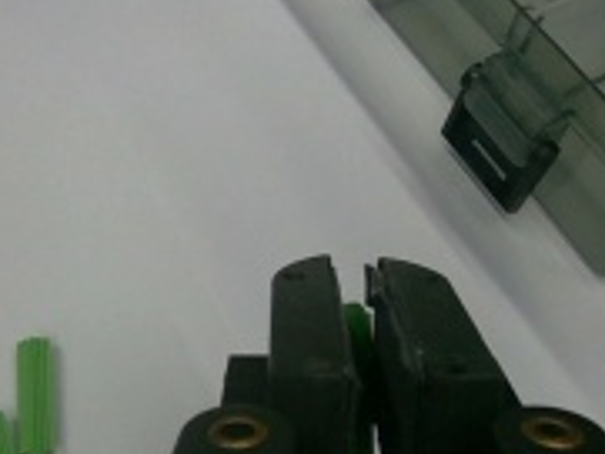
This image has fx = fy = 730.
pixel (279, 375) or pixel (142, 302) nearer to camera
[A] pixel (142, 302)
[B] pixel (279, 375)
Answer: B
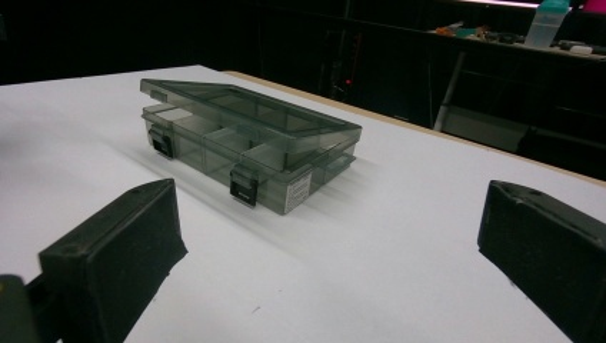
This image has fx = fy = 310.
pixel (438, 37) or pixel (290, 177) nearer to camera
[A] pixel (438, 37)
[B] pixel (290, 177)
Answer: B
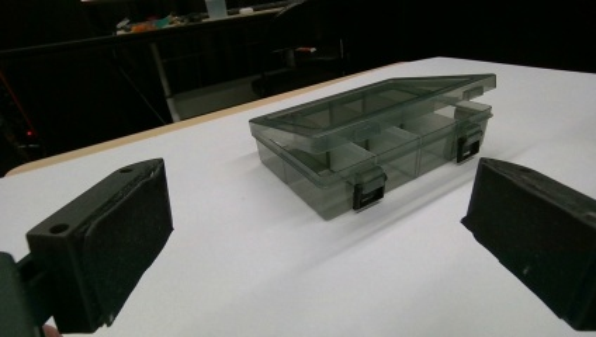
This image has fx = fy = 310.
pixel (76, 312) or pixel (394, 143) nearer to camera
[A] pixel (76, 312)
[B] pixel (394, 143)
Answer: A
